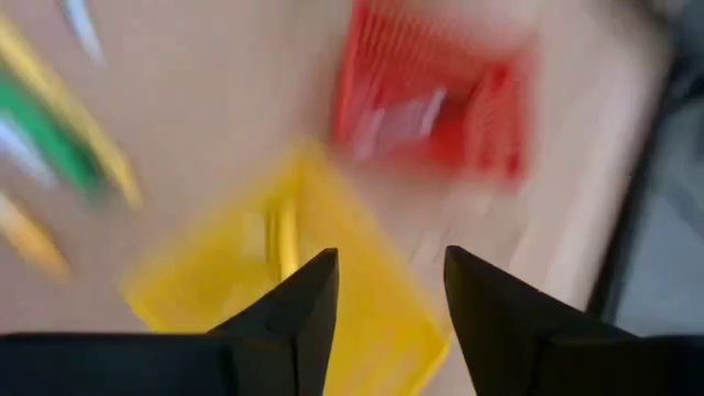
With the gripper as reference, the yellow marker at pixel <25, 234> sits to the left.
The yellow basket at pixel <206, 276> sits 223 millimetres from the camera.
Before approaching the yellow basket at pixel <206, 276>, the arm must first move 103 millimetres to the left and 68 millimetres down.
The z-distance from the camera to the yellow marker at pixel <25, 234> is 187 millimetres.
